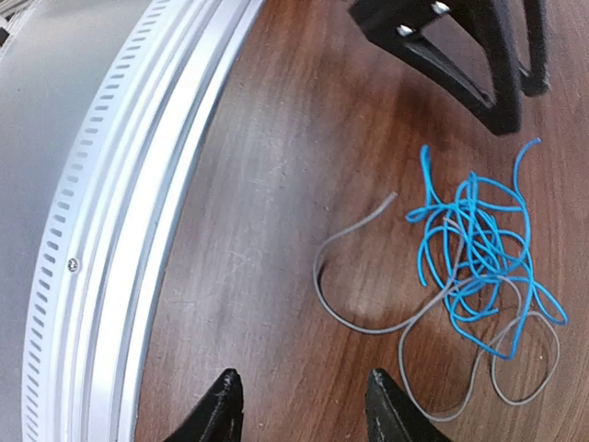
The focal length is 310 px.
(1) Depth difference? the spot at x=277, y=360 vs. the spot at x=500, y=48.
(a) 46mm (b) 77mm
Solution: (b) 77mm
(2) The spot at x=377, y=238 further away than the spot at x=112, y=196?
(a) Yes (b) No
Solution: (b) No
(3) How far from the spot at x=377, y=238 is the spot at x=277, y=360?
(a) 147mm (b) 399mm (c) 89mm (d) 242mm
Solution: (c) 89mm
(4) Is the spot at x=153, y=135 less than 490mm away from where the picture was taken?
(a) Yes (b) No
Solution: (a) Yes
